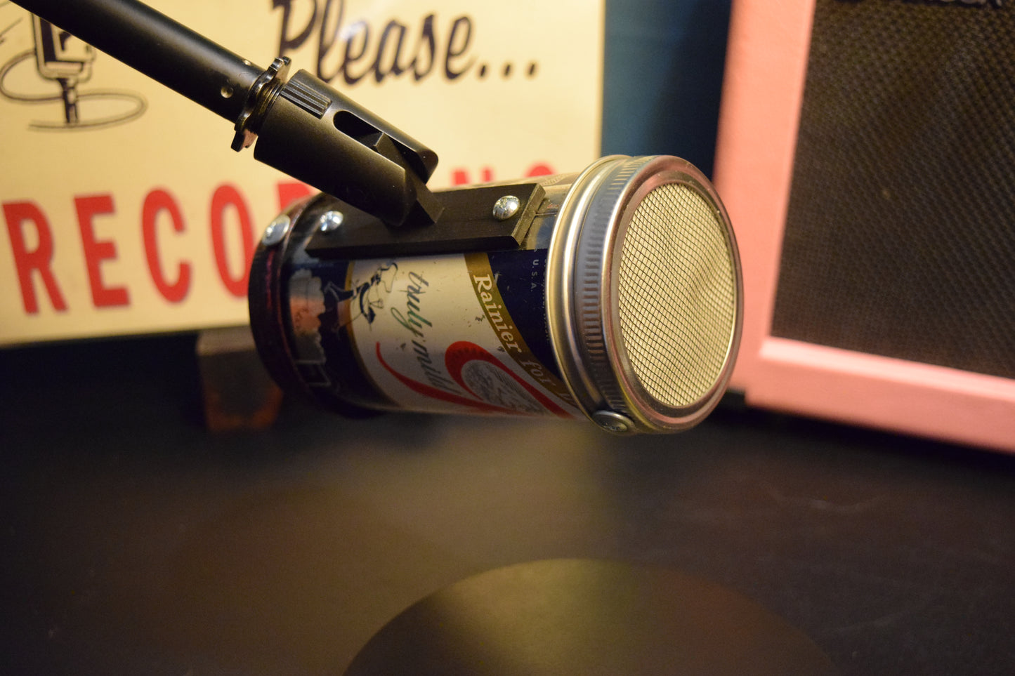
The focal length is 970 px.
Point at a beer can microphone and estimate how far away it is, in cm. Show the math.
Position in the image: (513, 302)
Edges: (253, 309), (740, 289)
Span in pixels = √((740 − 253)² + (309 − 289)²) = 487 px
Actual span ≈ 12.5 cm
Depth = focal length × actual span ÷ span in pixels = 970 × 12.5 ÷ 487 = 24.9 cm
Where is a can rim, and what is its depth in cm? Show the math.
Position in the image: (599, 291)
Edges: (613, 155), (625, 429)
Span in pixels = √((625 − 613)² + (429 − 155)²) = 274 px
Actual span ≈ 6.5 cm
Depth = focal length × actual span ÷ span in pixels = 970 × 6.5 ÷ 274 = 23.0 cm
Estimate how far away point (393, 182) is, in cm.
24.2
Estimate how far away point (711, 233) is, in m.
0.264
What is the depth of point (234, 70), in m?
0.230
